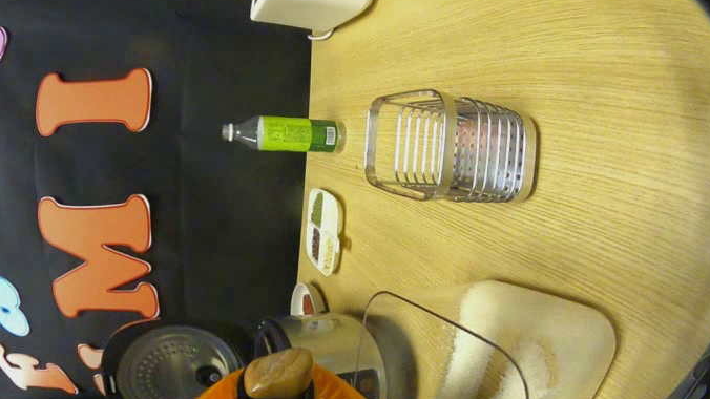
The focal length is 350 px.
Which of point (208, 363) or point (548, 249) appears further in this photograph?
point (208, 363)

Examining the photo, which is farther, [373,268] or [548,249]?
[373,268]

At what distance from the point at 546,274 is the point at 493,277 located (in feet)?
0.212

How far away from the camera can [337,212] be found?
59.3 cm

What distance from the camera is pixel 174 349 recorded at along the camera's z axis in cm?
40.4

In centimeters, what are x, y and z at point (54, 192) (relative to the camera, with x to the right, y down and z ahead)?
(-71.3, -3.3, 57.1)

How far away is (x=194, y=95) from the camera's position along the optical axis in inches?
27.10

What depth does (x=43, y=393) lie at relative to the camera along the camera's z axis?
60.4 centimetres

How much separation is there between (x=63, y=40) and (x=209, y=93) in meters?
0.432

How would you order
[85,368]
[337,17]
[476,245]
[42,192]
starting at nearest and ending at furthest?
1. [476,245]
2. [337,17]
3. [42,192]
4. [85,368]

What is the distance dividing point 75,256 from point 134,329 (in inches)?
18.97

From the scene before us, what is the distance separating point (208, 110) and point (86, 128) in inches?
12.05

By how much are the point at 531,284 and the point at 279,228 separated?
0.701 metres

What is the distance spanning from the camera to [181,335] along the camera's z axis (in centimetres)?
41.3

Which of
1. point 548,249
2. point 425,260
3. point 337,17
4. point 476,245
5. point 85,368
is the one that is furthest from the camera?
point 85,368

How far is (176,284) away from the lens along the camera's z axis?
2.514 ft

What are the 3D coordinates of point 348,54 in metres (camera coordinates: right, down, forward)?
(0.002, -0.307, 0.578)

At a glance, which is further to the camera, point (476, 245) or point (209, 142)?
point (209, 142)

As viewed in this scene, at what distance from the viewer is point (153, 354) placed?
14.80 inches

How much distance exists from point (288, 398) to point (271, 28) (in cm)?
86.2

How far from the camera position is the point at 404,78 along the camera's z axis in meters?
0.426

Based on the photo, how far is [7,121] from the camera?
1.536 ft

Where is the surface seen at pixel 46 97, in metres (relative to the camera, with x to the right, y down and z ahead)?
(-0.703, -0.306, 0.512)
